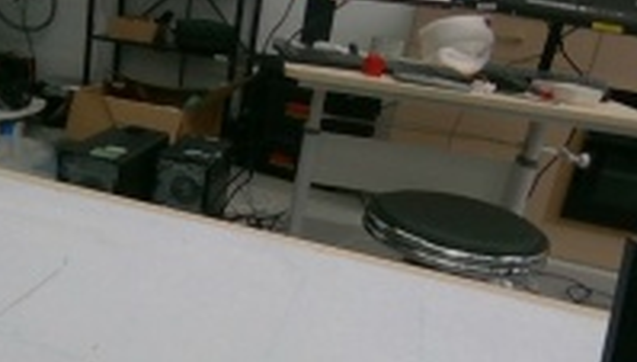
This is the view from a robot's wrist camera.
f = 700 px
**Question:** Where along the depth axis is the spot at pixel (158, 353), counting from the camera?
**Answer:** 0.314 m

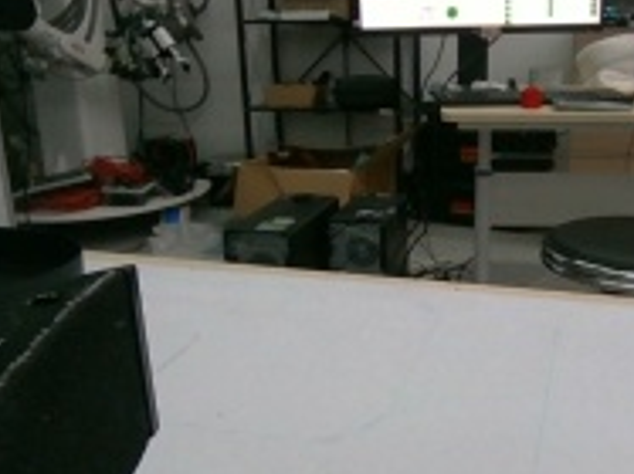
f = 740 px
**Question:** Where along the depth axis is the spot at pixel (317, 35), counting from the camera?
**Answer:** 3.465 m

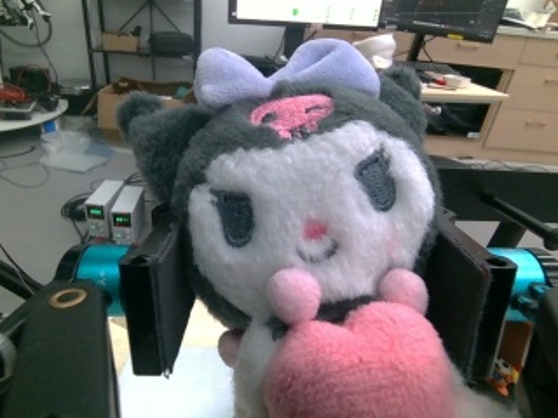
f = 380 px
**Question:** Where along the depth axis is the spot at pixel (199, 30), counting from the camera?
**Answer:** 2.500 m

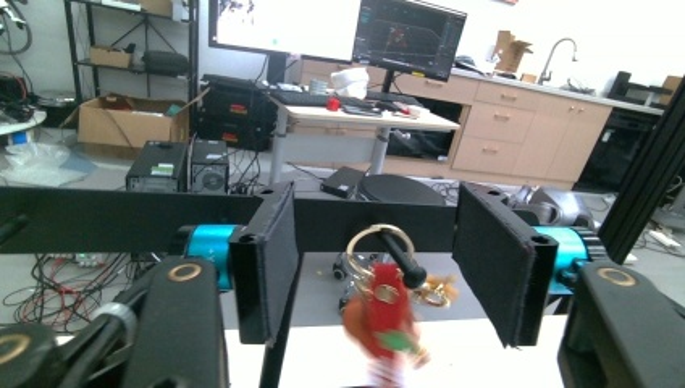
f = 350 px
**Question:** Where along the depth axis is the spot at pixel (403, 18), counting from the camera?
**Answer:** 1.623 m

